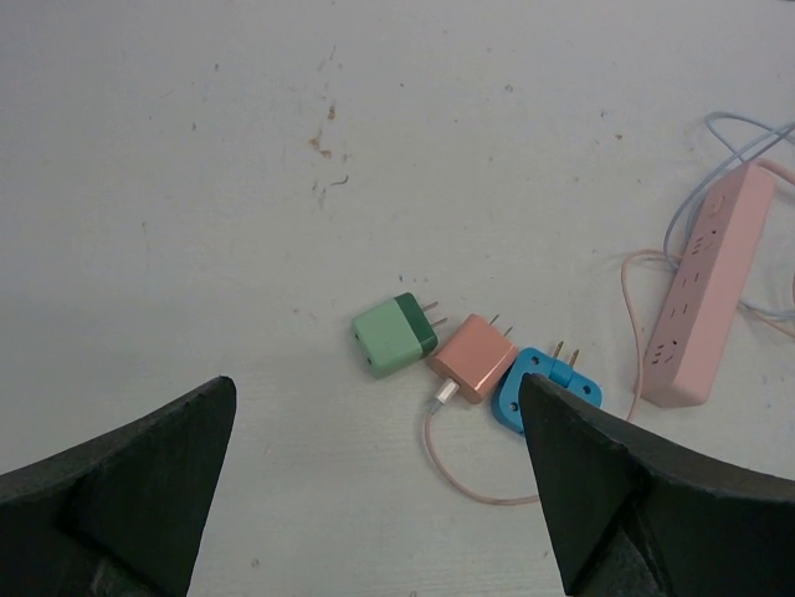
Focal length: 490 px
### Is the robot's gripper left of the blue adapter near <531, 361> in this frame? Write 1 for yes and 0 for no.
1

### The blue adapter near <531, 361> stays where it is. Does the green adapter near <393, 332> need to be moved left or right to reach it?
Right.

